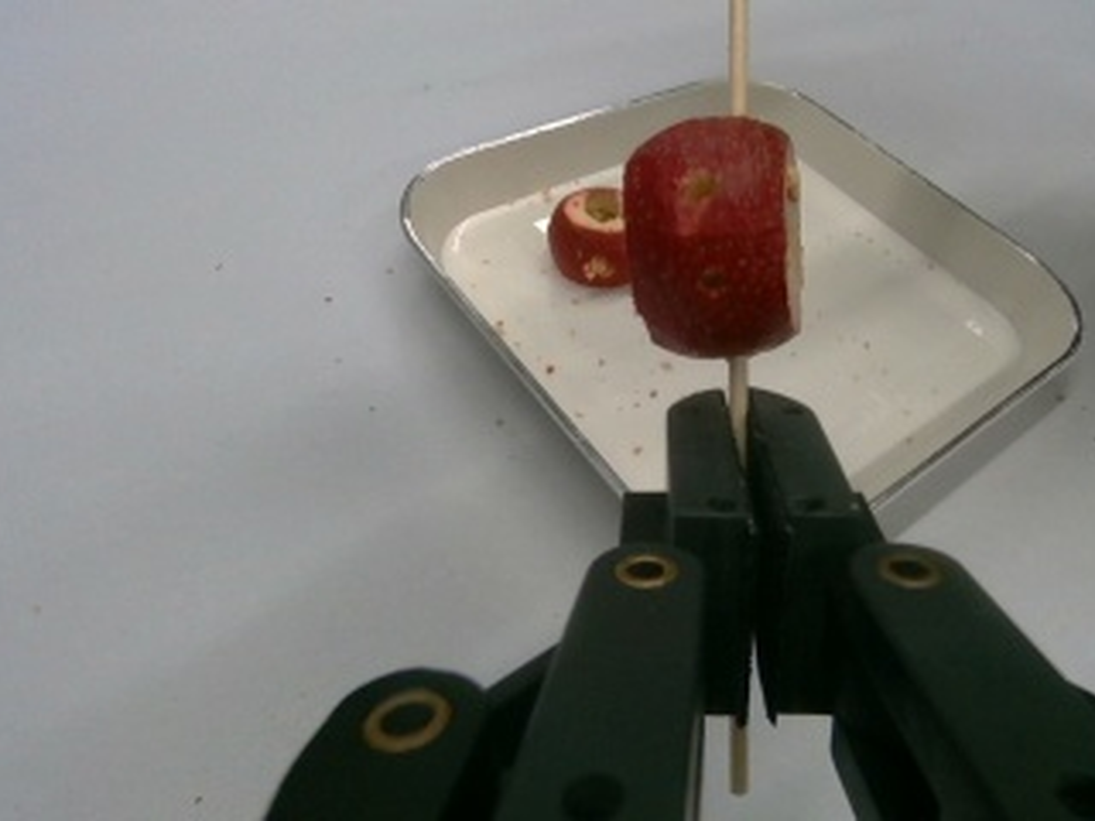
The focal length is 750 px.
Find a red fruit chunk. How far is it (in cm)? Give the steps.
Pixel: (710, 186)
Edge pixels: (706, 117), (718, 357)
Span in the image = √((718 - 706)² + (357 - 117)²) = 240 px
Real span ≈ 2.6 cm
Distance from the camera = focal length × real span / span in the image = 750 × 2.6 / 240 = 8.1 cm
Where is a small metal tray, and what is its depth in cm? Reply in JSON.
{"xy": [942, 316], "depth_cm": 22.2}
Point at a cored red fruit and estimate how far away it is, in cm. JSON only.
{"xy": [583, 230], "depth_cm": 19.7}
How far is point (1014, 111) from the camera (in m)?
0.315
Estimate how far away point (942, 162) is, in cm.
28.1
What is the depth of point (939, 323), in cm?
21.9
